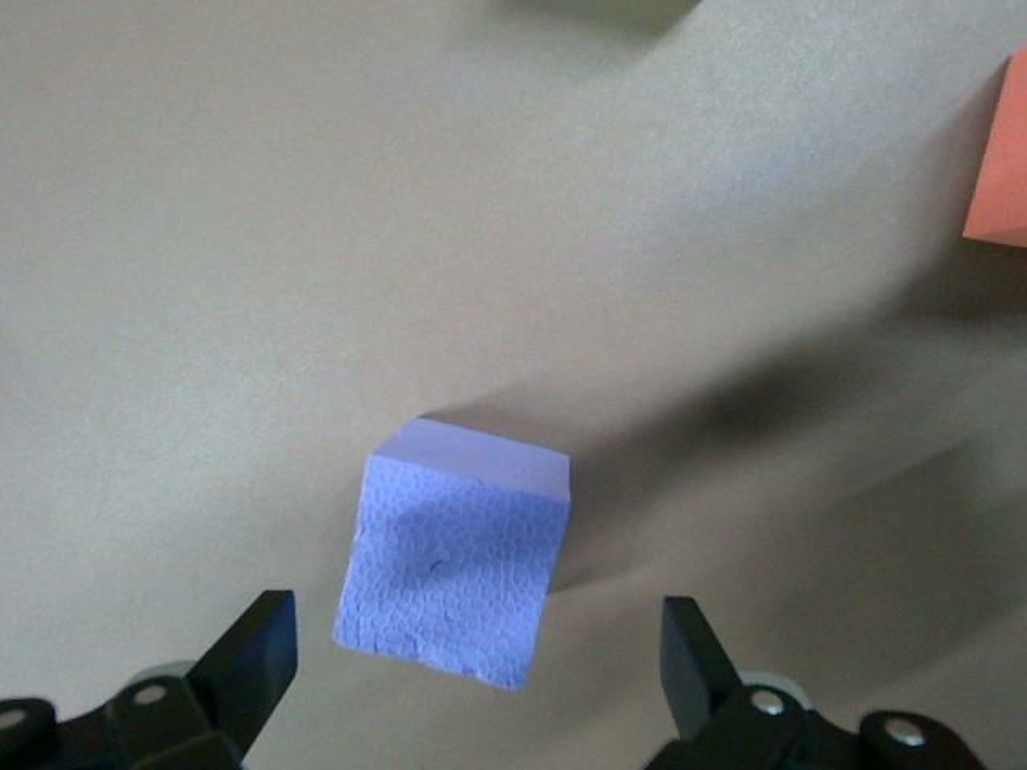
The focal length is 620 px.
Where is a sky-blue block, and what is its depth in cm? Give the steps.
Position in the image: (466, 509)
Edge pixels: (357, 525), (548, 574)
Apparent span = √((548 - 357)² + (574 - 525)²) = 197 px
Physical span ≈ 5.5 cm
Distance from the camera = focal length · physical span / apparent span = 620 · 5.5 / 197 = 17.3 cm
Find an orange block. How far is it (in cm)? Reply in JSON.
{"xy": [997, 217], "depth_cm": 19.7}
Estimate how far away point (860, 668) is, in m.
0.23
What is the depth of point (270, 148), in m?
0.22
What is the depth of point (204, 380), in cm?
23.1
